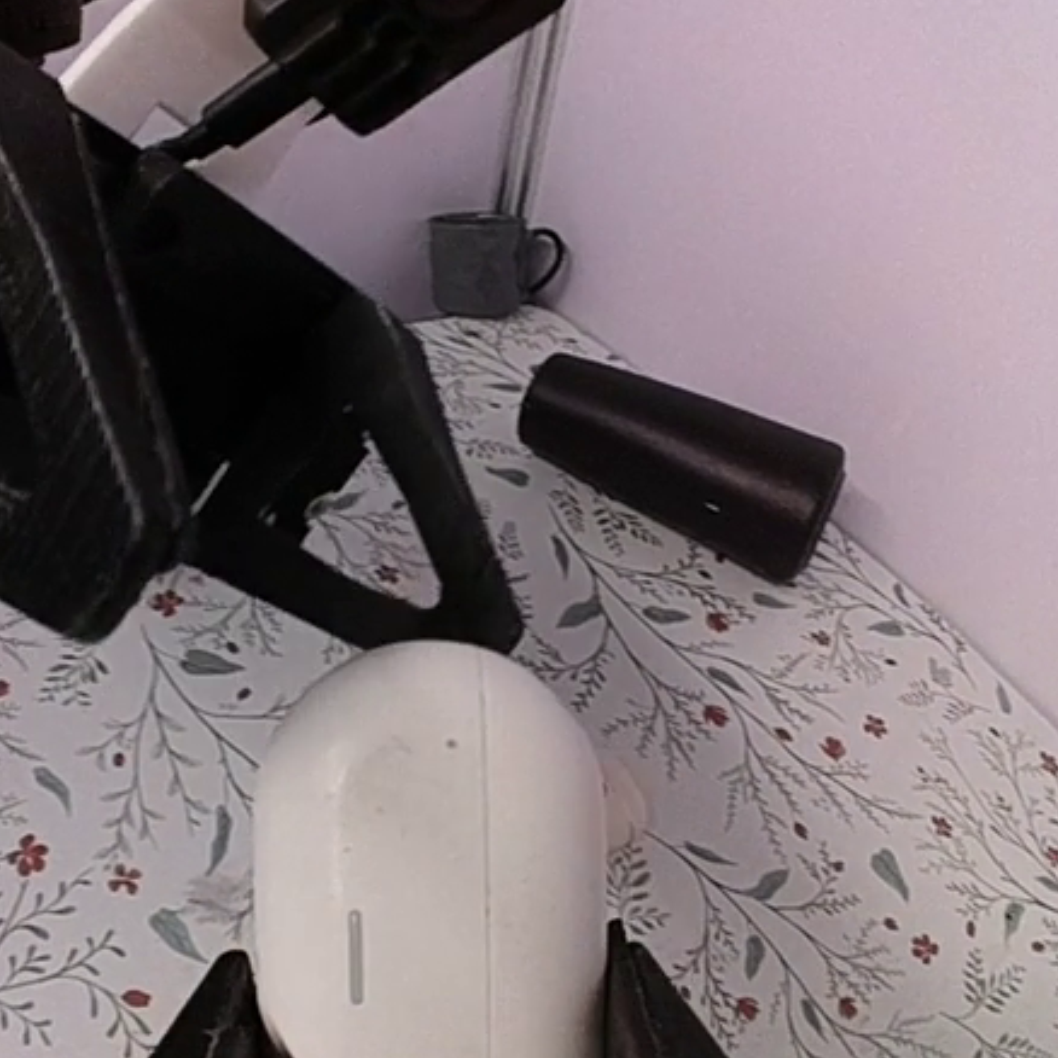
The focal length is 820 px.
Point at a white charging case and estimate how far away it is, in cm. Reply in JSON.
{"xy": [428, 800], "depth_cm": 8.1}
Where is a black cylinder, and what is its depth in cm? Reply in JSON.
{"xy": [745, 484], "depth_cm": 47.1}
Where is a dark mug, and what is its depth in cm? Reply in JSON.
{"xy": [481, 250], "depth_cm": 70.0}
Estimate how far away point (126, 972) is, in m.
0.289
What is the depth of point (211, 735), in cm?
37.9
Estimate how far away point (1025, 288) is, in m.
0.392
